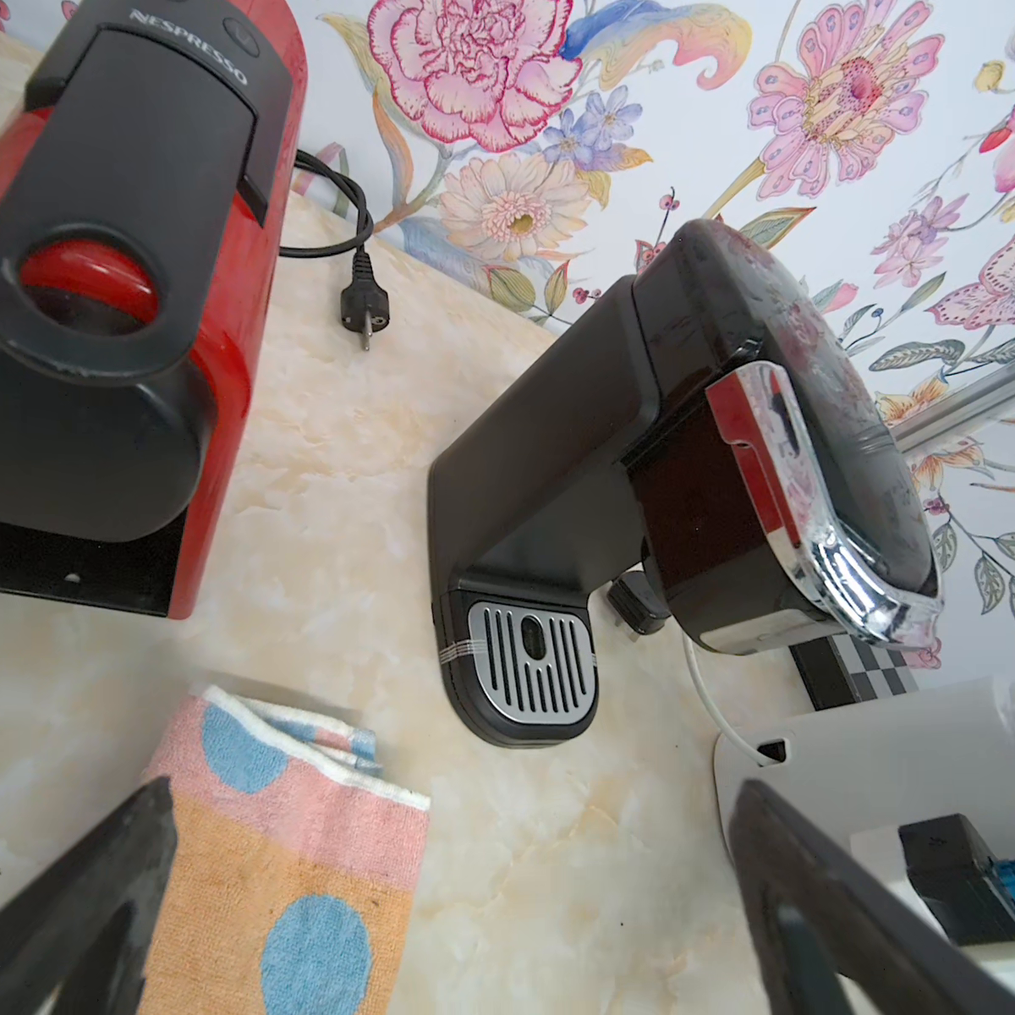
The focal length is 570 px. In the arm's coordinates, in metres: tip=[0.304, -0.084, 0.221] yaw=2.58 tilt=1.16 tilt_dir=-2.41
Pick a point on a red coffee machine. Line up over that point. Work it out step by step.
Red coffee machine: pixel (94, 306)
Where the gripper would land: (218, 873)
Gap right in the picture ≈ -0.081 m
Gap up in the picture ≈ 0.092 m
Picture right, in the arm's axes = (cos(yaw), sin(yaw)) = (cos(2.58), sin(2.58)) = (-0.846, 0.533)
Picture up, in the arm's axes = (-sin(yaw), cos(yaw)) = (-0.533, -0.846)
Move = gap right × picture right + gap up × picture up = -0.081 × (-0.846, 0.533) + 0.092 × (-0.533, -0.846) = (0.019, -0.121) m
Target = tip + move = (0.304, -0.084) + (0.019, -0.121) = (0.323, -0.205) m
Length of the move = √(0.019² + (-0.121)²) = 0.122 m
Lined up before moving (within 0.02 m)? 0.122 ≥ 0.02, so no
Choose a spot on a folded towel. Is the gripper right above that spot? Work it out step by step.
Folded towel: pixel (287, 842)
Where the gripper would land: (218, 873)
Gap right in the picture ≈ 0.025 m
Gap up in the picture ≈ 0.011 m
Picture right, in the arm's axes = (cos(yaw), sin(yaw)) = (cos(2.58), sin(2.58)) = (-0.846, 0.533)
Picture up, in the arm's axes = (-sin(yaw), cos(yaw)) = (-0.533, -0.846)
Move = gap right × picture right + gap up × picture up = 0.025 × (-0.846, 0.533) + 0.011 × (-0.533, -0.846) = (-0.027, 0.004) m
Target = tip + move = (0.304, -0.084) + (-0.027, 0.004) = (0.277, -0.080) m
Length of the move = √((-0.027)² + 0.004²) = 0.027 m
Lined up (within 0.02 m)? 0.027 ≥ 0.02, so no
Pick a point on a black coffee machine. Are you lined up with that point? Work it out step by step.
Black coffee machine: pixel (665, 491)
Where the gripper would land: (218, 873)
Gap right in the picture ≈ 0.134 m
Gap up in the picture ≈ 0.134 m
Picture right, in the arm's axes = (cos(yaw), sin(yaw)) = (cos(2.58), sin(2.58)) = (-0.846, 0.533)
Picture up, in the arm's axes = (-sin(yaw), cos(yaw)) = (-0.533, -0.846)
Move = gap right × picture right + gap up × picture up = 0.134 × (-0.846, 0.533) + 0.134 × (-0.533, -0.846) = (-0.185, -0.042) m
Target = tip + move = (0.304, -0.084) + (-0.185, -0.042) = (0.119, -0.126) m
Length of the move = √((-0.185)² + (-0.042)²) = 0.190 m
Lined up (within 0.02 m)? 0.190 ≥ 0.02, so no
